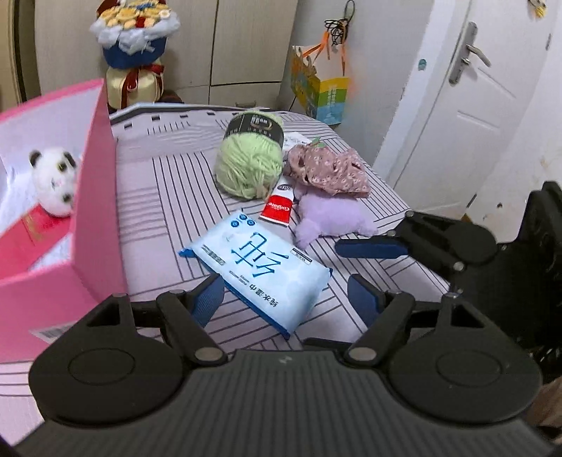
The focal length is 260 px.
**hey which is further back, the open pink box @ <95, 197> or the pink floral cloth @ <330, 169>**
the pink floral cloth

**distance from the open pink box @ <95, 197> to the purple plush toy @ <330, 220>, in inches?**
8.7 inches

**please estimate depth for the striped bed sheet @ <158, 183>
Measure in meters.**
0.294 meters

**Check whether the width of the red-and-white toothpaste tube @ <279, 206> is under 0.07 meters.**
yes

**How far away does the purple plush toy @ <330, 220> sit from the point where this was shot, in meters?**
0.271 meters

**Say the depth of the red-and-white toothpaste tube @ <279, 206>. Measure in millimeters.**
301 millimeters

